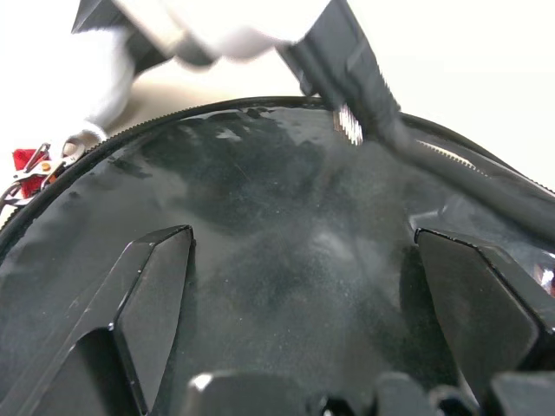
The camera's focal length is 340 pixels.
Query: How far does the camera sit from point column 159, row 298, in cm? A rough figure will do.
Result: ~8 centimeters
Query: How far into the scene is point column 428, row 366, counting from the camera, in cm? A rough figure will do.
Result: ~8 centimeters
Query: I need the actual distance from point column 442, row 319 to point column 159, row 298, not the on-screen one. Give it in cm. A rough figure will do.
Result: ~7 centimeters
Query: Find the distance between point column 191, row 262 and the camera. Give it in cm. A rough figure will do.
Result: ~10 centimeters
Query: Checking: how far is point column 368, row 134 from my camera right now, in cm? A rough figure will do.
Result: ~12 centimeters
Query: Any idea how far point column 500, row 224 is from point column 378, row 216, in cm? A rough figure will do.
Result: ~4 centimeters
